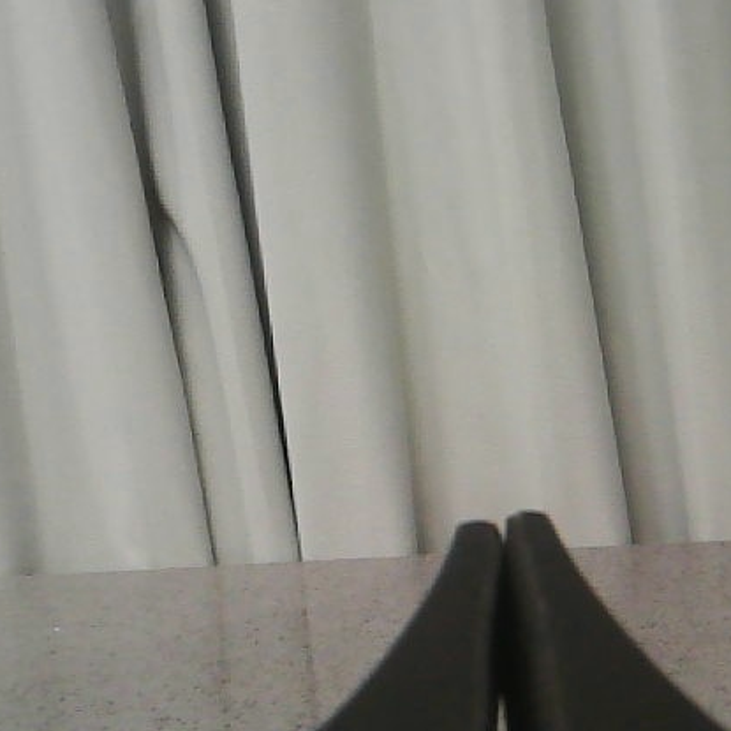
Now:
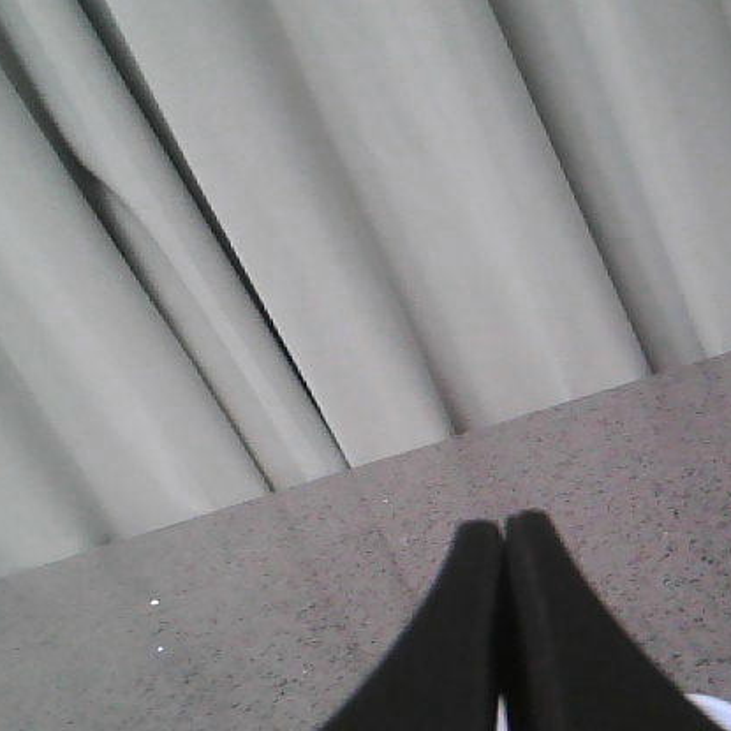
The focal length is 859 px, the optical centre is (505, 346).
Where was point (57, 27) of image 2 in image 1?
[189, 77]
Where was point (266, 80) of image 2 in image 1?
[353, 170]
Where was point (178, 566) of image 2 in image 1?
[94, 605]
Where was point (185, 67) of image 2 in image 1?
[287, 139]
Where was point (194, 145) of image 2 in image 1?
[269, 206]
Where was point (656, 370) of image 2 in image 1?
[638, 542]
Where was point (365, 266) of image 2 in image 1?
[385, 360]
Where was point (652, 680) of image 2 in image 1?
on the gripper
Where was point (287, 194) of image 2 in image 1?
[337, 272]
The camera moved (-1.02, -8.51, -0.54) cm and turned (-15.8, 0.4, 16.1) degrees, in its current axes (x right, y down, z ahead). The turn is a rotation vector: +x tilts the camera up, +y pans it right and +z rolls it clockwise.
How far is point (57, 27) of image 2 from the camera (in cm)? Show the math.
Match in image 1: (189, 77)
Lens distortion: small
Corrected for the turn = (189, 77) rotated by (15.8, -0.4, -16.1) degrees = (38, -94)
Shift in y = -94 - 27 = -121 px
Pixels from centre = -94 - 346 = -440 px
Depth = (focal length * move down - pixels from centre * move ahead) / shift = (859 * (-8.51) - (-440) * (-0.54)) / (-121) = (-7310.09 - 237.6) / (-121) = -7547.69 / (-121) = 62.4 cm
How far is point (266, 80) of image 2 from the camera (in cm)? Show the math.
Match in image 1: (353, 170)
Lens distortion: small
Corrected for the turn = (353, 170) rotated by (15.8, -0.4, -16.1) degrees = (250, -38)
Shift in y = -38 - 80 = -118 px
Pixels from centre = -38 - 346 = -384 px
Depth = (focal length * move down - pixels from centre * move ahead) / shift = (859 * (-8.51) - (-384) * (-0.54)) / (-118) = (-7310.09 - 207.36) / (-118) = -7517.45 / (-118) = 63.7 cm
